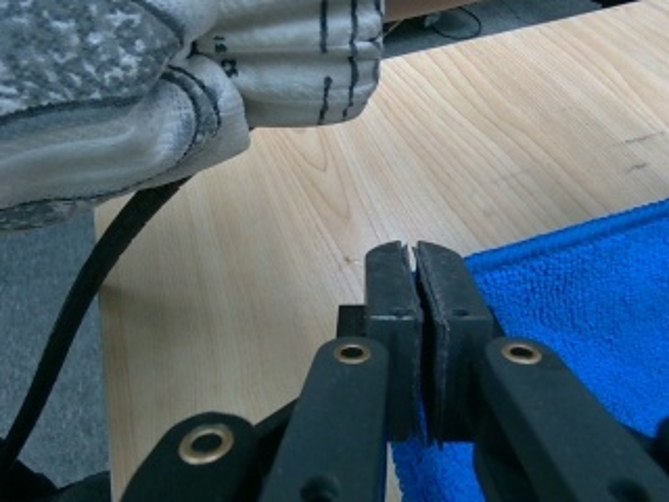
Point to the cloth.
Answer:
[659, 314]

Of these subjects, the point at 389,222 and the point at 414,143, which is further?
the point at 414,143

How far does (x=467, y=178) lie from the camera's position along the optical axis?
0.264 m

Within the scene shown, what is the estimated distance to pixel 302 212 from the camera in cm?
25.7

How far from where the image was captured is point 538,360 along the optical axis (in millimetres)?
65

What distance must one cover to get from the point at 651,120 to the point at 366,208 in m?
0.206

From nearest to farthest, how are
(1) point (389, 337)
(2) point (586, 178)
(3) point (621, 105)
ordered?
(1) point (389, 337) < (2) point (586, 178) < (3) point (621, 105)

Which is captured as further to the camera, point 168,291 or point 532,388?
point 168,291

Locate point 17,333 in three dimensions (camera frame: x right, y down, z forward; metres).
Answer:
(-0.665, 0.174, 1.006)

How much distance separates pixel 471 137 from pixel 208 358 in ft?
0.676

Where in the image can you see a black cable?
(84,304)

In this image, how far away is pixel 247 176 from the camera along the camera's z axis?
279 millimetres

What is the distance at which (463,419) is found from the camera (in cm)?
7.6

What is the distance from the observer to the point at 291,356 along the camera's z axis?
0.669 ft

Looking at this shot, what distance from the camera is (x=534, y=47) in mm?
351

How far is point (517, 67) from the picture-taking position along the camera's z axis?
0.335 m

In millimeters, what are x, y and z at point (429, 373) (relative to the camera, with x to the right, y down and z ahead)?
(17, 22, 81)

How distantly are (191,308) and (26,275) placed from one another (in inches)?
42.71

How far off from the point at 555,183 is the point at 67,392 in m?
0.965

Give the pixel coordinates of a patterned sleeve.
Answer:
(136,84)
